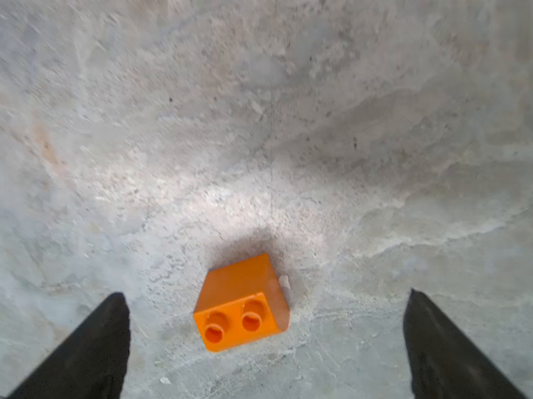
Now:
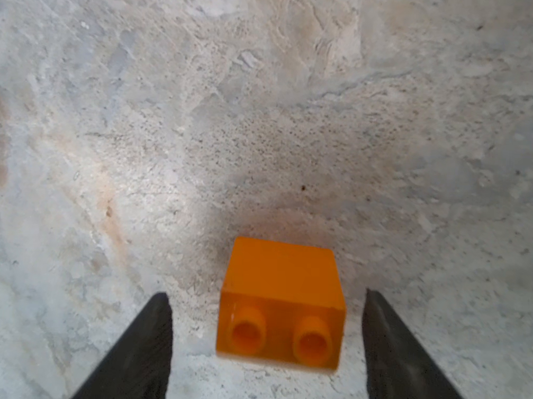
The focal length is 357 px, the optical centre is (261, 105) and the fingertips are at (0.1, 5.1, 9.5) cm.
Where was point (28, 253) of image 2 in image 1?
out of view
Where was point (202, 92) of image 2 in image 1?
[90, 46]
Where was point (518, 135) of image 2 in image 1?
[304, 32]
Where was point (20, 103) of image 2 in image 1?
out of view
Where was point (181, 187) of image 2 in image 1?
[90, 117]
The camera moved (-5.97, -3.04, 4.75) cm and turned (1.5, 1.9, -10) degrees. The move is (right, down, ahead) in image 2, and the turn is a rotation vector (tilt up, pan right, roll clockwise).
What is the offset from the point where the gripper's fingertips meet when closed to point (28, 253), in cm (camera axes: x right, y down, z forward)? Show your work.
In image 1: out of view, so can't triangulate
Depth ≈ 12.3 cm
Right of the camera ≈ -8.0 cm
Down from the camera ≈ 4.7 cm
Offset = (right, down, depth) - fingertips = (-8.0, 4.7, 12.3) - (0.1, 5.1, 9.5) = (-8.1, -0.4, 2.8) cm
Between the fingers? no
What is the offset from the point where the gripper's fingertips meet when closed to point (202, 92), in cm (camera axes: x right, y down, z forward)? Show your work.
In image 1: (90, 46)
Lens distortion: small
With the camera's turn undone = (90, 46) rotated by (-1.5, -1.9, 10) degrees = (88, 25)
Shift in x = 88 - 202 = -114 px
Pixels from centre = 88 - 261 = -173 px
Depth = (focal length · move right - pixels from centre · move ahead) / shift = (357 · (-5.97) - (-173) · 4.75) / (-114) = (-2131.29 - (-821.75)) / (-114) = -1309.54 / (-114) = 11.5 cm
Right of the camera = (x - centre x) · depth / focal length = (202 - 261) · 11.5 / 357 = -1.9 cm
Down from the camera = (y - centre y) · depth / focal length = (92 - 105) · 11.5 / 357 = -0.4 cm
Offset = (right, down, depth) - fingertips = (-1.9, -0.4, 11.5) - (0.1, 5.1, 9.5) = (-2.0, -5.5, 2.0) cm
Between the fingers? no
